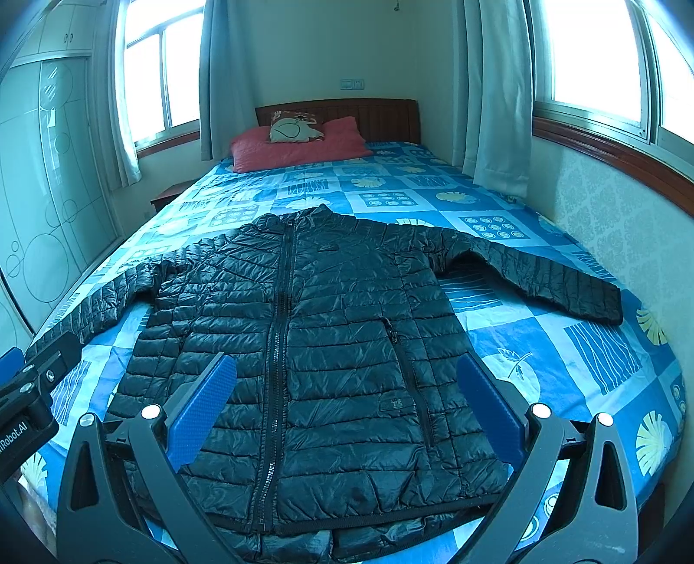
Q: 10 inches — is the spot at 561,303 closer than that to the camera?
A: nope
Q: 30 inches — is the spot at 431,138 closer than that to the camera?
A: nope
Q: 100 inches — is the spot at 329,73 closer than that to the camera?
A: yep
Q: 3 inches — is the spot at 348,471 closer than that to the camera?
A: nope
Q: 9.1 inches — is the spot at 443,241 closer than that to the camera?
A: nope
